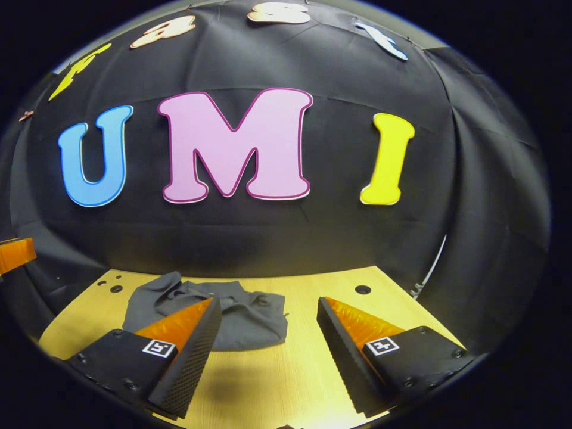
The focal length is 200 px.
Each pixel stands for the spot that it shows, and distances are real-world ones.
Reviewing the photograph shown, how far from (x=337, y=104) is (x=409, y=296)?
2.197 ft

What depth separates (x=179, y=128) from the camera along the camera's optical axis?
13.49 inches

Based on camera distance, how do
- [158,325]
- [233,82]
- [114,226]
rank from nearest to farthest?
[158,325]
[233,82]
[114,226]

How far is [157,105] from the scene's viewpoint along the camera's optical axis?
30.6cm

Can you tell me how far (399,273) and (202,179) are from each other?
0.836 metres

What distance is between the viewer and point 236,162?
40.8 cm

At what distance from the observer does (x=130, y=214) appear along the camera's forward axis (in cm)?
41.2

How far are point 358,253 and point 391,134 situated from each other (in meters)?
0.458

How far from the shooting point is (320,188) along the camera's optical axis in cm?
48.2

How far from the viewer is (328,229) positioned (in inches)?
21.81

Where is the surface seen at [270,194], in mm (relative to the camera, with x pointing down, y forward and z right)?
(-55, 461, -38)

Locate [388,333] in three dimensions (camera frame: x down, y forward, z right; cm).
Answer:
(7.4, 7.5, 6.0)

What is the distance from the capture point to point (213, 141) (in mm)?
375

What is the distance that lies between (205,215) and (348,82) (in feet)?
1.797

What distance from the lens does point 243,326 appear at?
0.381 metres

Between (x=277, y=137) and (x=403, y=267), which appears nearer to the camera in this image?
(x=277, y=137)

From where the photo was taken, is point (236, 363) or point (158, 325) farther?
point (236, 363)

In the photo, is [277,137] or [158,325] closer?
[158,325]

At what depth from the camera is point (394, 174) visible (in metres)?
0.501

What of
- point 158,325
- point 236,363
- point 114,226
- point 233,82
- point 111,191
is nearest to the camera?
point 158,325

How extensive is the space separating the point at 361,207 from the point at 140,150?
0.629m

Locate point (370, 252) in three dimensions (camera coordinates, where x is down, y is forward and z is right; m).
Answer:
(0.158, 0.649, 0.315)

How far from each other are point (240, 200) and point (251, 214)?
0.050m
